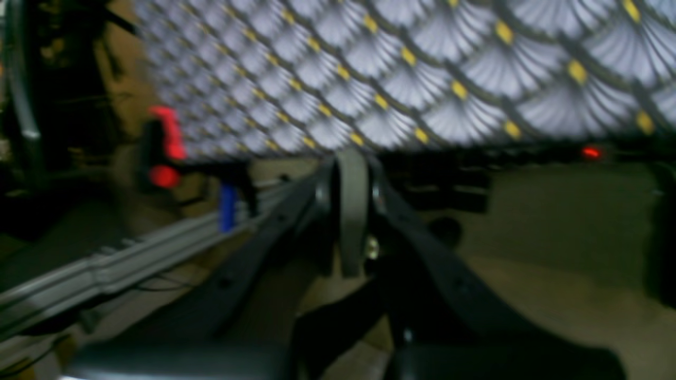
farthest of the spot at <173, 53> and the spot at <531, 131>: spot at <173, 53>
nearest pick (the spot at <598, 88>, the spot at <550, 252>): spot at <598, 88>
distance the spot at <420, 124> to the spot at <173, 53> (centimetres): 25.5
d(the spot at <239, 259>, the spot at <186, 127>) (centimetres): 26.6
real distance the spot at <550, 252> to the spot at <531, 131> (centimetres): 89.2
